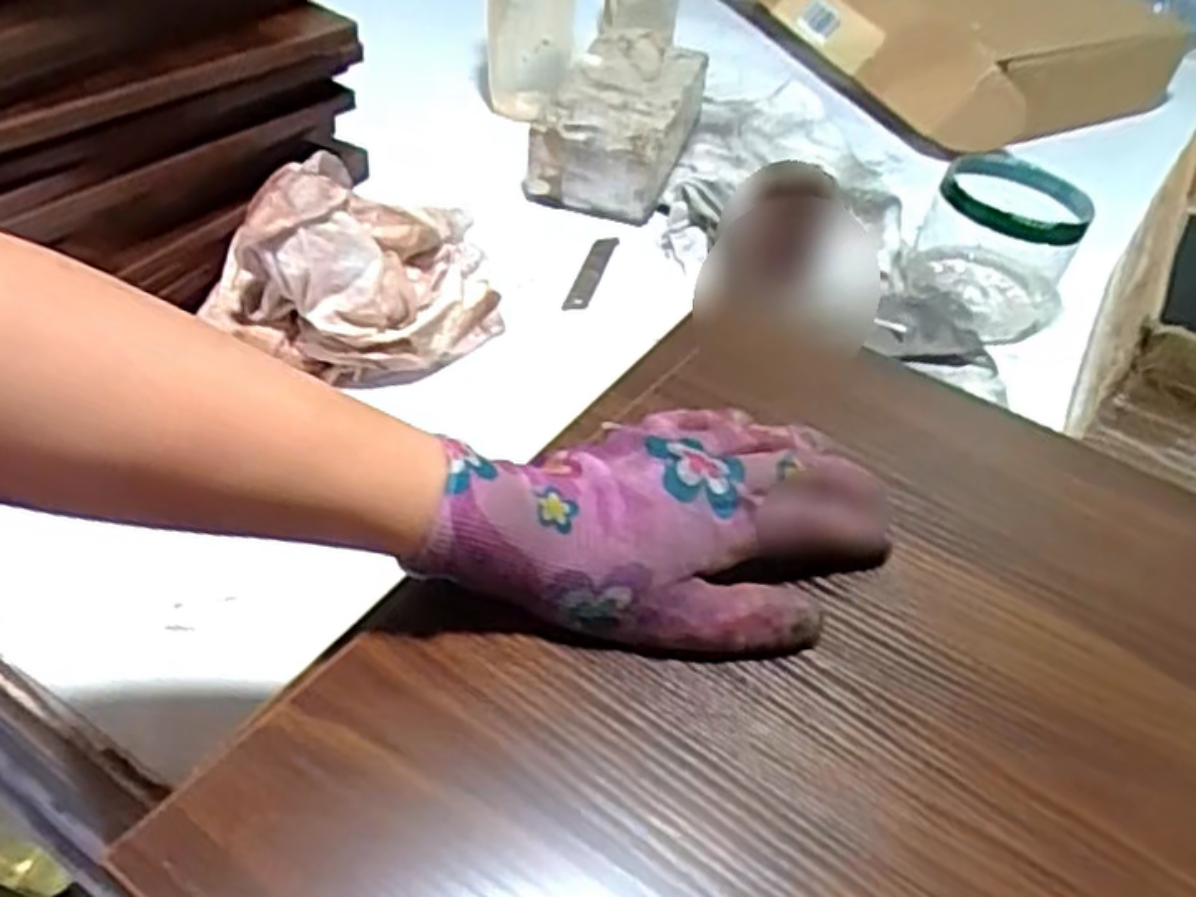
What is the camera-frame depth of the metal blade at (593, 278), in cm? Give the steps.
Edge pixels: (608, 237), (572, 310)
Actual span parallel to the image plane ≈ 5.9 cm
Apparent span = √((608 − 572)² + (310 − 237)²) = 81 px
Focal length ≈ 1010 px
Distance = focal length × actual span ÷ apparent span = 1010 × 5.9 ÷ 81 = 73.6 cm
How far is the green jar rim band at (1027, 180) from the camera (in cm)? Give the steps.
Edge pixels: (946, 171), (1087, 229)
Actual span parallel to the image plane ≈ 10.4 cm
Apparent span = √((1087 − 946)² + (229 − 171)²) = 152 px
Distance = focal length × actual span ÷ apparent span = 1010 × 10.4 ÷ 152 = 69.1 cm
